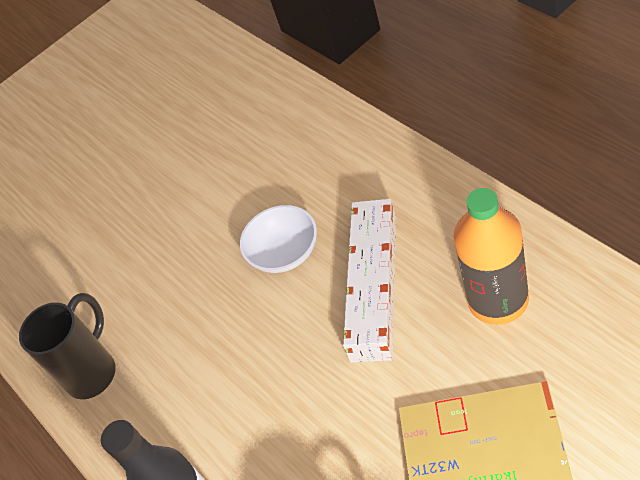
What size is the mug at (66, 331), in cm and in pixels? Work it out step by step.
Actual span ≈ 12.2 cm
Opposite edges: (41, 306), (113, 377)
Span in the image = sqrt((113 - 41)^2 + (377 - 306)^2) = 101 px
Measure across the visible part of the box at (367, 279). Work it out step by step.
Actual span ≈ 5.4 cm
Opposite edges: (347, 279), (394, 281)
Span in the image = sqrt((394 - 347)^2 + (281 - 279)^2) = 47 px
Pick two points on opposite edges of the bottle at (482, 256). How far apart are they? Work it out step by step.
Actual span ≈ 6.5 cm
Opposite edges: (458, 260), (523, 252)
Span in the image = sqrt((523 - 458)^2 + (260 - 252)^2) = 65 px
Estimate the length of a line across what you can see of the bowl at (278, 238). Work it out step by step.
Actual span ≈ 9.4 cm
Opposite edges: (252, 265), (306, 211)
Span in the image = sqrt((306 - 252)^2 + (265 - 211)^2) = 76 px
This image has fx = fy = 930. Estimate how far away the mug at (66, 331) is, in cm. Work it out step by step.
Depth = focal length * actual span / span in the image = 930 * 12.2 / 101 = 112.3 cm
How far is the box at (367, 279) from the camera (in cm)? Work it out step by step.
Depth = focal length * actual span / span in the image = 930 * 5.4 / 47 = 106.9 cm
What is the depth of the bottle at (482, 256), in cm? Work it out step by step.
Depth = focal length * actual span / span in the image = 930 * 6.5 / 65 = 93.0 cm
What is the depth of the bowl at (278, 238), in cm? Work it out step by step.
Depth = focal length * actual span / span in the image = 930 * 9.4 / 76 = 115.0 cm
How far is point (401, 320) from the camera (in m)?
1.06
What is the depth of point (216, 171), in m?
1.26
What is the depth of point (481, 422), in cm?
94.8
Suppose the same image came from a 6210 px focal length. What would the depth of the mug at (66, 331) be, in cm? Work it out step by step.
Depth = focal length * actual span / span in the image = 6210 * 12.2 / 101 = 750.1 cm
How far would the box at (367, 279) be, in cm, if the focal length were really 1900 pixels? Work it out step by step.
Depth = focal length * actual span / span in the image = 1900 * 5.4 / 47 = 218.3 cm
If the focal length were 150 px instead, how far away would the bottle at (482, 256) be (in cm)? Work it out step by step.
Depth = focal length * actual span / span in the image = 150 * 6.5 / 65 = 15.0 cm
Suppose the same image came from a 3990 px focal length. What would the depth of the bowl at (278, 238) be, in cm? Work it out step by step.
Depth = focal length * actual span / span in the image = 3990 * 9.4 / 76 = 493.5 cm
